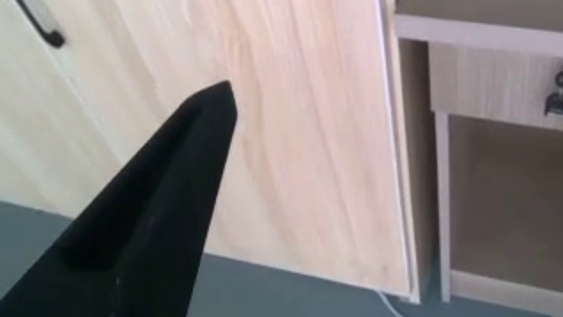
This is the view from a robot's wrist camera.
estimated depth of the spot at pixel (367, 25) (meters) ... 0.538
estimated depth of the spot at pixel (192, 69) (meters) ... 0.705
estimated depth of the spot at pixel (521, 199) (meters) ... 1.005
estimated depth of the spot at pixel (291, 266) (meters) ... 1.091
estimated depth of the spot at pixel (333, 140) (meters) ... 0.714
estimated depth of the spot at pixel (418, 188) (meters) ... 0.793
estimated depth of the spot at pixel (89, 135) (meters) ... 0.963
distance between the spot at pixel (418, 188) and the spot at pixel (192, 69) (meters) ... 0.339
